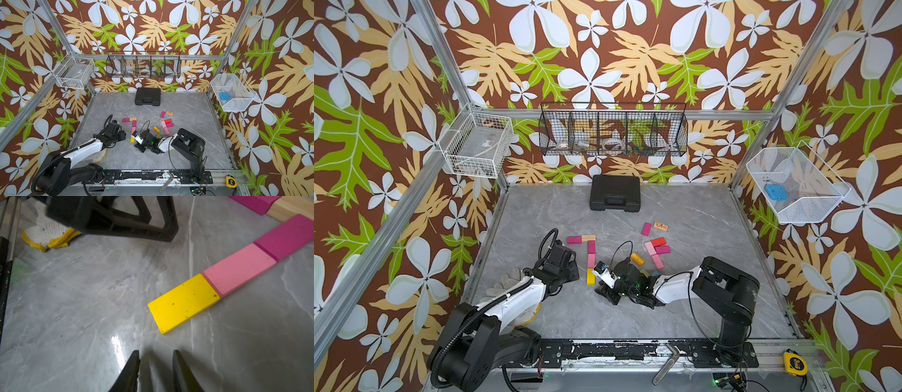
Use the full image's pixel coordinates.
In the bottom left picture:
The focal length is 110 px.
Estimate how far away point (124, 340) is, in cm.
11.2
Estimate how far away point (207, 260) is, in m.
0.132
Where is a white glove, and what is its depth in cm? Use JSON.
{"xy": [45, 235], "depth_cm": 18.5}
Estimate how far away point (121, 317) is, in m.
0.122
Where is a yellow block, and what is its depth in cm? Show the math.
Pixel: (183, 303)
Edge pixels: (155, 320), (211, 285)
Span in the image = √((211 - 155)² + (320 - 285)²) = 66 px
Actual span ≈ 6.0 cm
Depth = focal length · actual span / span in the image = 110 · 6.0 / 66 = 10.0 cm
